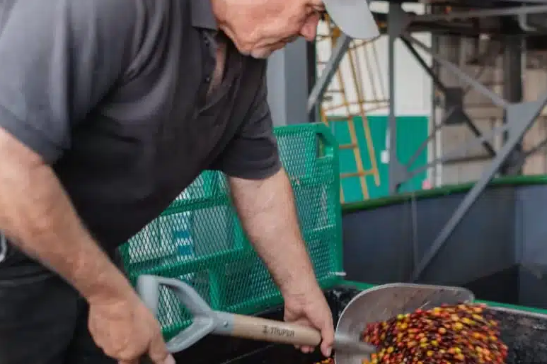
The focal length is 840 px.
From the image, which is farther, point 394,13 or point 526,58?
point 526,58

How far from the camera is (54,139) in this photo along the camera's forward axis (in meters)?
1.61

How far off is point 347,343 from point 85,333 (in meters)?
1.23

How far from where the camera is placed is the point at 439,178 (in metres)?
13.1

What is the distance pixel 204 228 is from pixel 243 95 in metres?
1.58

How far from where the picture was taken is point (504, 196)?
7413 mm

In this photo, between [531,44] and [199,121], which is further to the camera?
[531,44]

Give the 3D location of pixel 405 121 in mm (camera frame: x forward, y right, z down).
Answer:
(12320, 1929, -894)

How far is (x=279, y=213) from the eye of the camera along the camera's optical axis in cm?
253

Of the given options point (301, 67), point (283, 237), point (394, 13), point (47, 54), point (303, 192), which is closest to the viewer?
point (47, 54)

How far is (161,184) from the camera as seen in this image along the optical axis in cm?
198

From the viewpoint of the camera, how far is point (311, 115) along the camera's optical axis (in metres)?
6.55

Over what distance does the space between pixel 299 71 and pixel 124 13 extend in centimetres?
314

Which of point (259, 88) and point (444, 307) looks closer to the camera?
point (259, 88)

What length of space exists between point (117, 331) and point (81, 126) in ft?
1.44

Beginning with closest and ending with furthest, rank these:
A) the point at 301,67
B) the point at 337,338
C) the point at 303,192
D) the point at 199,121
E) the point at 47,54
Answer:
the point at 47,54
the point at 199,121
the point at 337,338
the point at 303,192
the point at 301,67

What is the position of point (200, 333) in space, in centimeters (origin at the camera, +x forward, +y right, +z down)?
(218, -19, 39)

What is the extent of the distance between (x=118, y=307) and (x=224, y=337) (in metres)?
2.01

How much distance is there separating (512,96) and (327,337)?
934 centimetres

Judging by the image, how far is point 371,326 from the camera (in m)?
3.21

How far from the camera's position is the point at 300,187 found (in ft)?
13.2

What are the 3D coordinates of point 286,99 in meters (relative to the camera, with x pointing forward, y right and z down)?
(4.74, 0.08, -0.46)

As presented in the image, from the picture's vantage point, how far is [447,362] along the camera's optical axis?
309 cm
